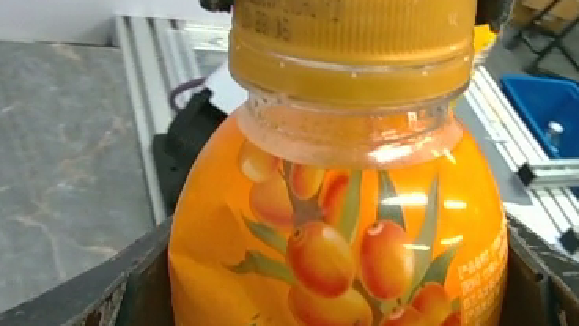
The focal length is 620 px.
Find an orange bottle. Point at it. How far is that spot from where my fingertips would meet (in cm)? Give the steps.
Where the fingertips would meet: at (339, 209), depth ≈ 14.9 cm
Orange bottle: at (339, 244), depth ≈ 9.0 cm
Forward = object depth - fingertip depth = 9.0 - 14.9 = -5.9 cm
Right of the fingertips ≈ 0.1 cm
Down from the fingertips ≈ -0.2 cm
Total distance = √(forward² + right² + down²) = √((-5.9)² + 0.1² + (-0.2)²) = 5.9 cm
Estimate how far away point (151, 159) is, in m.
0.638
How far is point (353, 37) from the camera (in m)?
0.086
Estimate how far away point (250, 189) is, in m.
0.096
